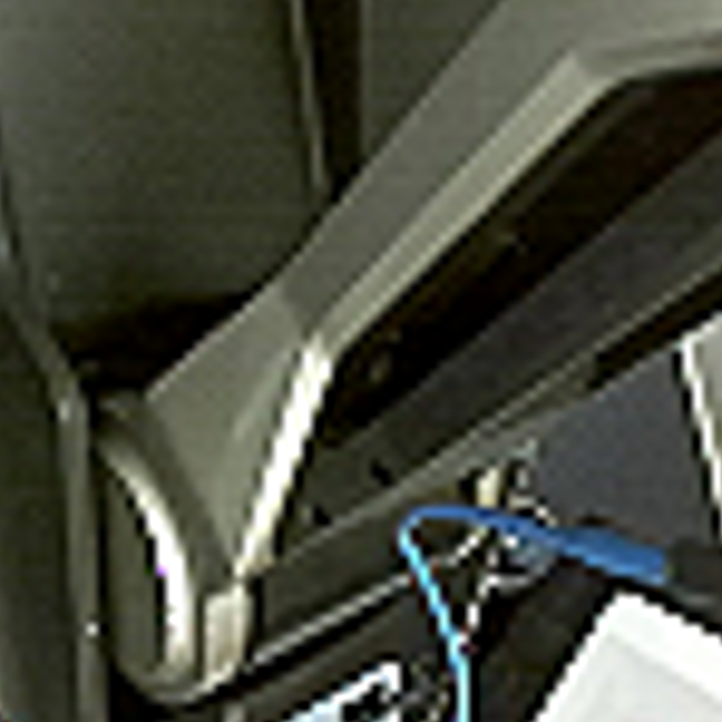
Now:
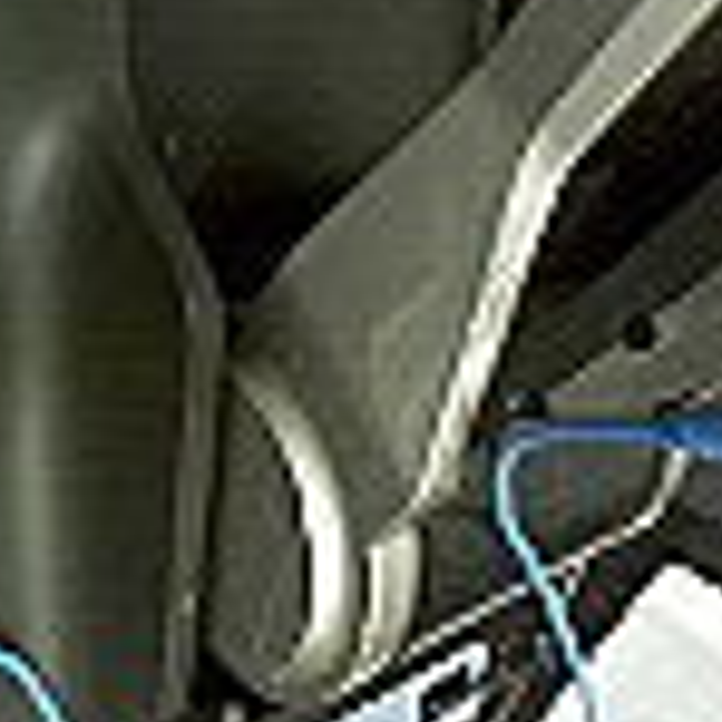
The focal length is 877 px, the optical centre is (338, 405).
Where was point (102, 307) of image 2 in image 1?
out of view
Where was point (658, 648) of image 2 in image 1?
[618, 670]
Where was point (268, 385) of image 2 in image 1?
[128, 459]
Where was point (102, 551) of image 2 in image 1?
[18, 597]
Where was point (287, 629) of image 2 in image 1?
[156, 640]
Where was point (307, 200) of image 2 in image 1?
[177, 309]
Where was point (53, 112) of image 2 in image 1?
out of view
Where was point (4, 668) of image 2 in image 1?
out of view
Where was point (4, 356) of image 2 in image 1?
out of view
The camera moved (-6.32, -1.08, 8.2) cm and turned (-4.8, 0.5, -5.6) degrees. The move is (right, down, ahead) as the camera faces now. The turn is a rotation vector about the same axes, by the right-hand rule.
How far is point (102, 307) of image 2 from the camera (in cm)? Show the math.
In image 1: out of view, so can't triangulate
Depth ≈ 24.0 cm
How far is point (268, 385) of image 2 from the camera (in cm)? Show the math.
In image 1: (128, 459)
Lens distortion: small
Corrected for the turn = (128, 459) rotated by (4.8, -0.5, 5.6) degrees = (119, 364)
Shift in x = 119 − 268 = -149 px
Pixels from centre = 119 − 338 = -219 px
Depth = (focal length × move right − pixels from centre × move ahead) ÷ shift = (877 × (-6.32) − (-219) × 8.2) ÷ (-149) = (-5542.64 − (-1795.8)) ÷ (-149) = -3746.84 ÷ (-149) = 25.1 cm
